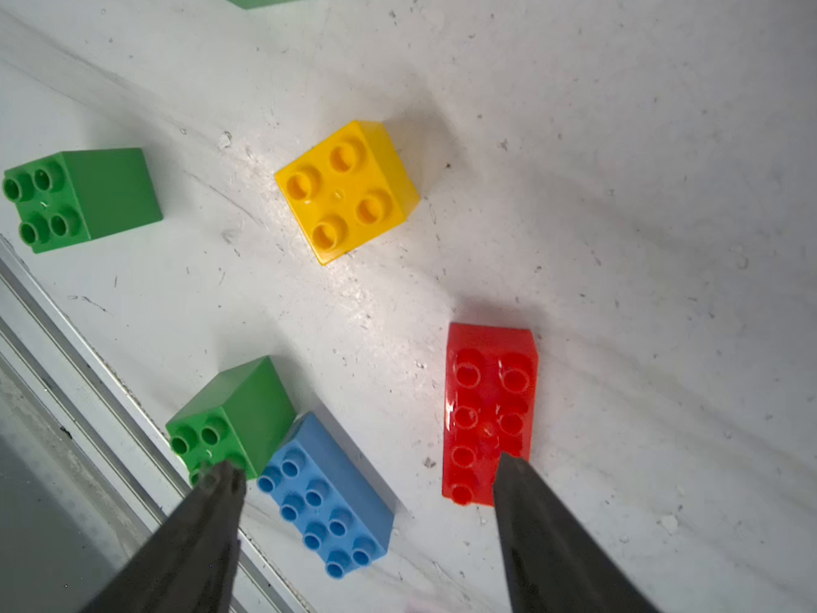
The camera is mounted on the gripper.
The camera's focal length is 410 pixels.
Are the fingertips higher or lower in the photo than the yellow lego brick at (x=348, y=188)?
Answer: Lower.
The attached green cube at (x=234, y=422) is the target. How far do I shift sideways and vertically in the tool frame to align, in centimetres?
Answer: 5.3 left, then 3.8 down
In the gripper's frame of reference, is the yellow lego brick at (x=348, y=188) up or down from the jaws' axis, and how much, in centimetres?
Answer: 4.9 up
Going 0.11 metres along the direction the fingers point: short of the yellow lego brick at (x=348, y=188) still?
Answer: No.
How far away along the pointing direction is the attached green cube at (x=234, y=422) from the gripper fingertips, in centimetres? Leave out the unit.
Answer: 5.2
